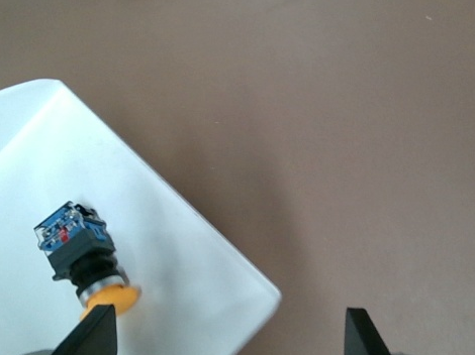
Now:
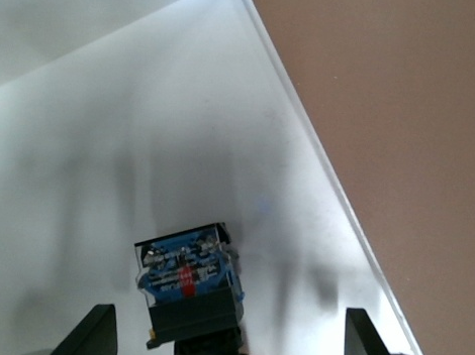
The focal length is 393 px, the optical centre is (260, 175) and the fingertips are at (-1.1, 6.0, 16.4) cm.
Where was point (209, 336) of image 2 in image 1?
[81, 257]
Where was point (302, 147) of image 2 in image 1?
[122, 152]
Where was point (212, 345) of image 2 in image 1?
[85, 261]
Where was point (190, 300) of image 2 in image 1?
[66, 243]
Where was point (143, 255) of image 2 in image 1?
[39, 232]
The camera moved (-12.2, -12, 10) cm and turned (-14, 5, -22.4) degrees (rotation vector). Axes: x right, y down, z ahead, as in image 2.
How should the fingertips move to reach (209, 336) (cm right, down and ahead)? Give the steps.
In image 1: (81, 257)
Lens distortion: small
With the camera's turn undone = (81, 257) rotated by (14, -5, 22.4) degrees = (38, 79)
Shift in y = 79 - 336 = -257 px
Pixels from centre = 79 - 175 = -96 px
Depth = (focal length · move down - pixels from centre · move ahead) / shift = (393 · (-12) - (-96) · 10) / (-257) = (-4716 - (-960)) / (-257) = -3756 / (-257) = 14.6 cm
Right of the camera = (x - centre x) · depth / focal length = (209 - 260) · 14.6 / 393 = -1.9 cm
Down from the camera = (y - centre y) · depth / focal length = (336 - 175) · 14.6 / 393 = 6.0 cm
From the fingertips = (right, down, depth) - fingertips = (-1.9, 6.0, 14.6) - (-1.1, 6.0, 16.4) = (-0.8, 0.0, -1.8) cm
Between the fingers? yes
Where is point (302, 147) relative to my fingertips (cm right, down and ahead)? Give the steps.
In image 1: (122, 152)
Lens distortion: small
With the camera's turn undone = (122, 152) rotated by (14, -5, 22.4) degrees = (114, -12)
Shift in x = 114 - 302 = -188 px
Pixels from centre = 114 - 260 = -146 px
Depth = (focal length · move right - pixels from centre · move ahead) / shift = (393 · (-12.2) - (-146) · 10) / (-188) = (-4794.6 - (-1460)) / (-188) = -3334.6 / (-188) = 17.7 cm
Right of the camera = (x - centre x) · depth / focal length = (302 - 260) · 17.7 / 393 = 1.9 cm
Down from the camera = (y - centre y) · depth / focal length = (147 - 175) · 17.7 / 393 = -1.3 cm
From the fingertips = (right, down, depth) - fingertips = (1.9, -1.3, 17.7) - (-1.1, 6.0, 16.4) = (3.0, -7.3, 1.3) cm
Between the fingers? no
